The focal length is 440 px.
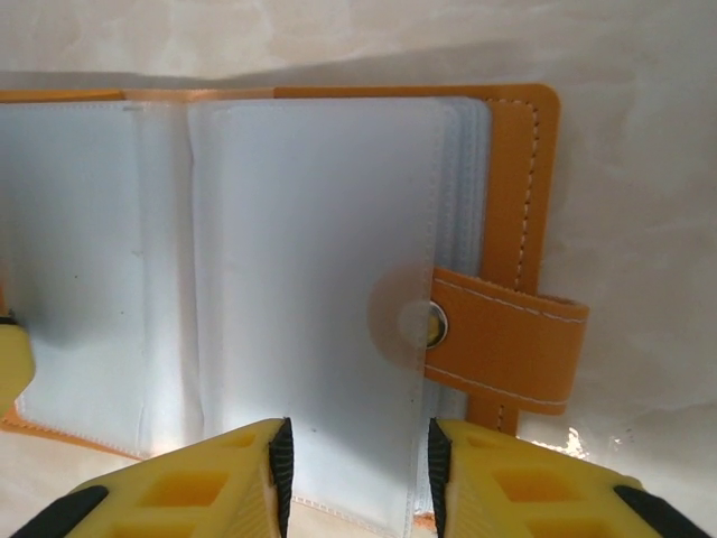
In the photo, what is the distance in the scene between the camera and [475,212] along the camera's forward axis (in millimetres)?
84

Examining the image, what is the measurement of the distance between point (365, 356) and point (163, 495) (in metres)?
0.043

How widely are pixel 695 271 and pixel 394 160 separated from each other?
0.063 metres

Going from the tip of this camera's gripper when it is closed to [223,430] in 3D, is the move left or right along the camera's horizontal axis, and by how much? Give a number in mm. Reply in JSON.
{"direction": "left", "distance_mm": 35}

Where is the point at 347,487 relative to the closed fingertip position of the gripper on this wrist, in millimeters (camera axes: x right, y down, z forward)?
(-3, 14, 8)

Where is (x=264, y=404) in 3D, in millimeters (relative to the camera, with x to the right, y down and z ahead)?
(-22, 31, 104)

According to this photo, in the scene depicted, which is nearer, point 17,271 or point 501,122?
point 501,122

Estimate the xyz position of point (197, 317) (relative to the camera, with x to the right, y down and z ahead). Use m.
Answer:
(-0.040, 0.011, 0.110)

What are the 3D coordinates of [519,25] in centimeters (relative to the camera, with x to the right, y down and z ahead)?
(3.2, -4.9, 8.6)

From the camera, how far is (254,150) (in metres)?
0.093

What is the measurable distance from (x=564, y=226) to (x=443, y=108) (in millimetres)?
37

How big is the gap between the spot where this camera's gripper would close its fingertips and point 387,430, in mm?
6

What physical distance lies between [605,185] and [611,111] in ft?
0.046

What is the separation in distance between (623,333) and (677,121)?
0.043 metres

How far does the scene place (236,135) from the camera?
0.309 ft

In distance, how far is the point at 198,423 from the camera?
11.7 cm

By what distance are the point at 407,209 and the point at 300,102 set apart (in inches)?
1.20

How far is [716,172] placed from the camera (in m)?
0.082

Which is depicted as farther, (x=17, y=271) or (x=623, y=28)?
(x=17, y=271)

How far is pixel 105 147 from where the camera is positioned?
10.5 cm

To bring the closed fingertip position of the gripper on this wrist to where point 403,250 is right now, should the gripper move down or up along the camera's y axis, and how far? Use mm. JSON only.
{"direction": "up", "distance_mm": 40}

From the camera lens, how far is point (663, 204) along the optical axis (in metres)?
0.085

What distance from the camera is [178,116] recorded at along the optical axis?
0.100 meters

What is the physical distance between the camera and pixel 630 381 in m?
0.094

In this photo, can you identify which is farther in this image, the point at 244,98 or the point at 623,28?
the point at 244,98
